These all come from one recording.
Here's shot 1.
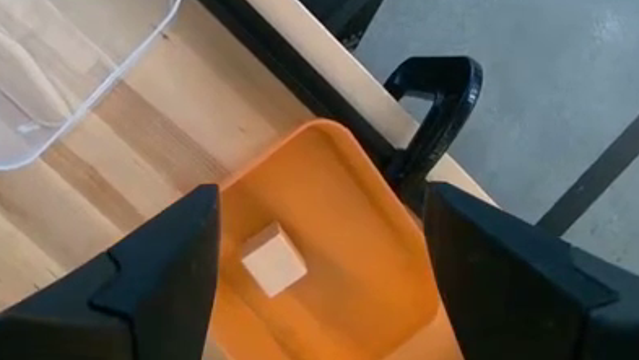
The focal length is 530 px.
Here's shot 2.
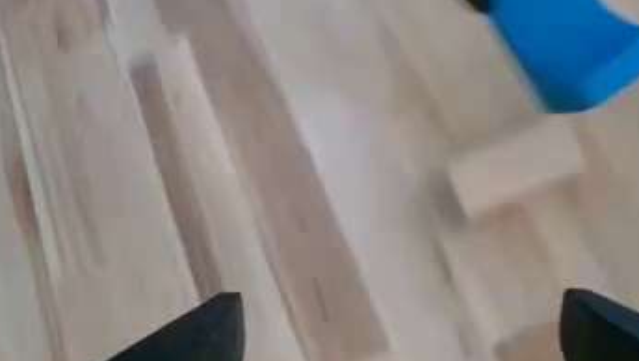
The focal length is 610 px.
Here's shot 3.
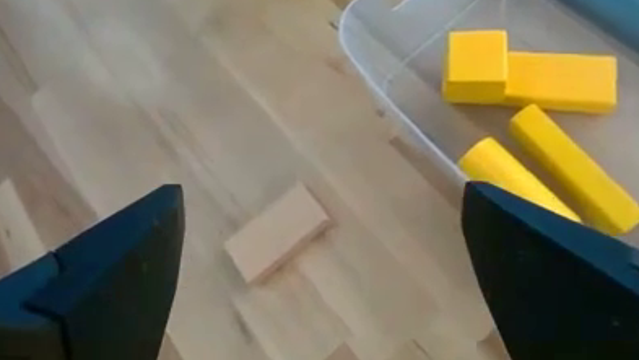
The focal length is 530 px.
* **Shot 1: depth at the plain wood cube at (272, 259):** 337 mm
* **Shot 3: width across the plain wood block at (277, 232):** 32 mm
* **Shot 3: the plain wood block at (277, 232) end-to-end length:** 63 mm
